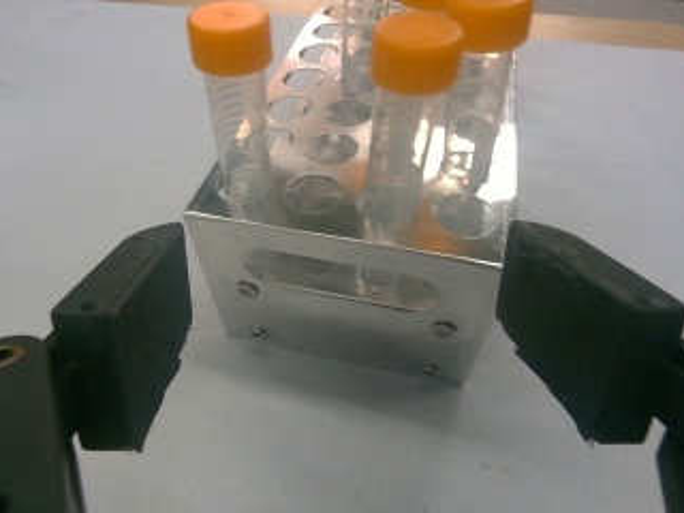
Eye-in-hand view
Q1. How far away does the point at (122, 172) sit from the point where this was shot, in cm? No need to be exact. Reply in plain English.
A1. Looking through the camera, the point at (122, 172) is about 27 centimeters away.

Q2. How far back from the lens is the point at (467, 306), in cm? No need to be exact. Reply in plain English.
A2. The camera sees the point at (467, 306) at a depth of 15 centimeters.

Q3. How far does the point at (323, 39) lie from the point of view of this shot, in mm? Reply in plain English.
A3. The point at (323, 39) appears at a camera distance of 220 millimeters.

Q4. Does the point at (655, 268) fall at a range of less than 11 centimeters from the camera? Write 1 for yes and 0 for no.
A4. 0

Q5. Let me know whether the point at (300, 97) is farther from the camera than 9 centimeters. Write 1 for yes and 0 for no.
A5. 1

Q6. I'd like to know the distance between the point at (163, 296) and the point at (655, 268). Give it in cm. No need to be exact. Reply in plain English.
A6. The 3D distance between the point at (163, 296) and the point at (655, 268) comes to 23 centimeters.

